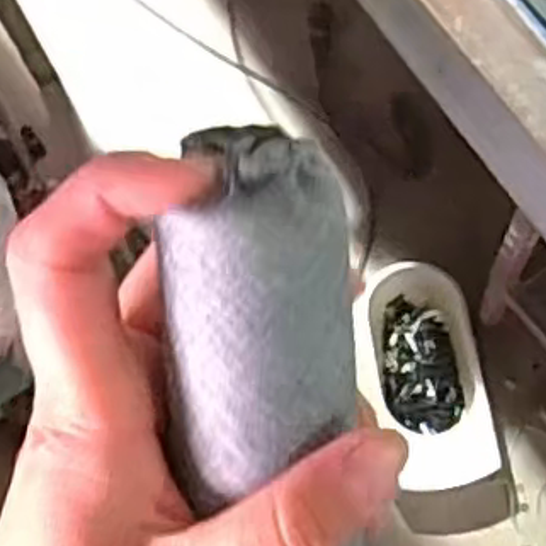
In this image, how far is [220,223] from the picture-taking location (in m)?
0.21

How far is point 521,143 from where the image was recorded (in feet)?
2.15

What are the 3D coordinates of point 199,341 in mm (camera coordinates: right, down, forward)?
(-15, 14, 218)

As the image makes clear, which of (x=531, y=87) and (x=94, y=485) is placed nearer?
(x=94, y=485)

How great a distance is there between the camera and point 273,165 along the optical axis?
0.21m

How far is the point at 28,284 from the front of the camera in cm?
21.8

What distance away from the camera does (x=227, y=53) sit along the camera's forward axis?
5.414 ft

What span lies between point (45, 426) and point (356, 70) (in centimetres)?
141.3

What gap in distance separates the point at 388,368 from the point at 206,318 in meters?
1.23

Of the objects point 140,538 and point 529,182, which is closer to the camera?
point 140,538

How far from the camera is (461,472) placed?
133.8cm

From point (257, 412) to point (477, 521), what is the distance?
121.4cm

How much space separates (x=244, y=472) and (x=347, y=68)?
55.89 inches

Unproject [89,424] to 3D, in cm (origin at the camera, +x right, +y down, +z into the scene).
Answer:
(-3.9, 3.2, 22.3)

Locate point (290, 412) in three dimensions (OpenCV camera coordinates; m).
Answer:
(0.004, 0.030, 0.219)

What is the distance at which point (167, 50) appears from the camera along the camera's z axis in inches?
66.93

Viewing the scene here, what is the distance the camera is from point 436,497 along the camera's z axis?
1.36 meters

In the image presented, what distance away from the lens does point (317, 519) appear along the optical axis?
210 millimetres

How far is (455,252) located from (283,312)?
139.3cm

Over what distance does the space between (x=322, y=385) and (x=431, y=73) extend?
56.0 cm

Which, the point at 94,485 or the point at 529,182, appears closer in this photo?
the point at 94,485
